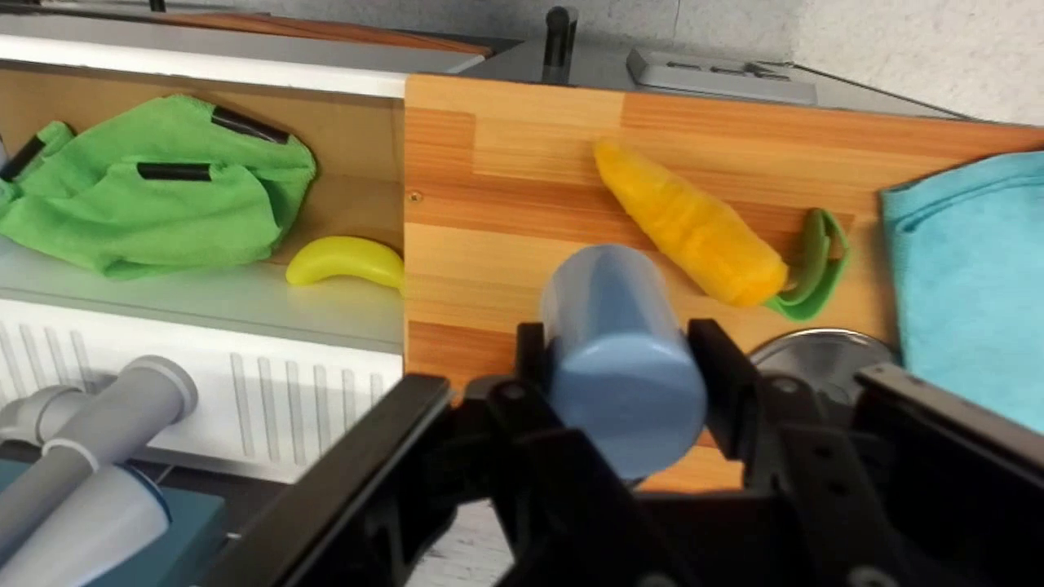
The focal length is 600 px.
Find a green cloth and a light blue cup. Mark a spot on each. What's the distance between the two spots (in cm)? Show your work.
Green cloth: pixel (180, 205), depth ≈ 41.5 cm
Light blue cup: pixel (628, 399), depth ≈ 14.8 cm
Offset in the image plane ≈ 27.7 cm
Depth offset = 41.5 - 14.8 = 26.7 cm
Total distance = sqrt(offset in the image plane^2 + depth offset^2) = sqrt(27.7^2 + 26.7^2) = 38.5 cm
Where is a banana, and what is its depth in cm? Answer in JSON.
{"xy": [347, 261], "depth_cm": 43.1}
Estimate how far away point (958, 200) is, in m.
0.274
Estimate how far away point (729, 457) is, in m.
0.141
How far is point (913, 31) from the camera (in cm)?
73.9
